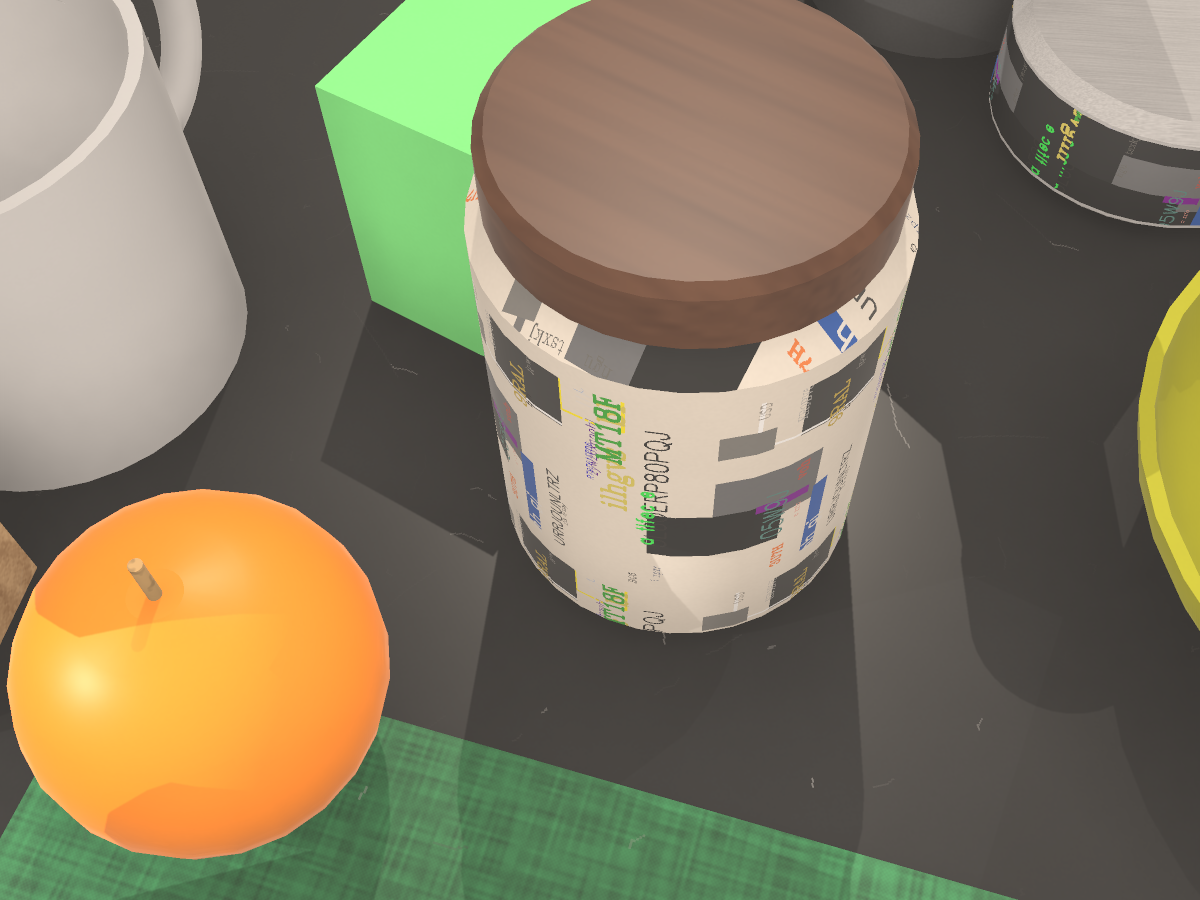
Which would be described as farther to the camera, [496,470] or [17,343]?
[496,470]

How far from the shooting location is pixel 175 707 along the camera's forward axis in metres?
0.208

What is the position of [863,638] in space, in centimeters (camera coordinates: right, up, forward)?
(5.5, -4.0, 27.4)

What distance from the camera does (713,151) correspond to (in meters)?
0.198

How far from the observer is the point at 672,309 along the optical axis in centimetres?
18.6

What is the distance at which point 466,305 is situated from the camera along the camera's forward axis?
0.994ft

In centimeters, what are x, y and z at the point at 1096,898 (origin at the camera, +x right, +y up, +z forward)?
(9.3, -8.4, 24.4)

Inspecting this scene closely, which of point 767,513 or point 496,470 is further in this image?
point 496,470

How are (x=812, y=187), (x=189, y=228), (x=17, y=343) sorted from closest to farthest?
(x=812, y=187) → (x=17, y=343) → (x=189, y=228)

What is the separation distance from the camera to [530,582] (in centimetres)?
28.3

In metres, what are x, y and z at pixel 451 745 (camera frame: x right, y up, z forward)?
(-0.030, -0.059, 0.263)

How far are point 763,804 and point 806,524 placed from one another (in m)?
0.056

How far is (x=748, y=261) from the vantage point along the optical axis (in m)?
0.186

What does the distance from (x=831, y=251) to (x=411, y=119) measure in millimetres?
111

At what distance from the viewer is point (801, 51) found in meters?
0.209

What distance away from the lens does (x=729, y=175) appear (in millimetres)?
195

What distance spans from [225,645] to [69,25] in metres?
0.160

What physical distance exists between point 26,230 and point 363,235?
0.270ft

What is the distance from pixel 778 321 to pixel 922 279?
14.8 centimetres

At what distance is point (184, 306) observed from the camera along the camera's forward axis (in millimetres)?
287

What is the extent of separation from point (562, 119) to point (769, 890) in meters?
0.146

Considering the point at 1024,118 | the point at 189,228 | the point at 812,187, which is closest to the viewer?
the point at 812,187
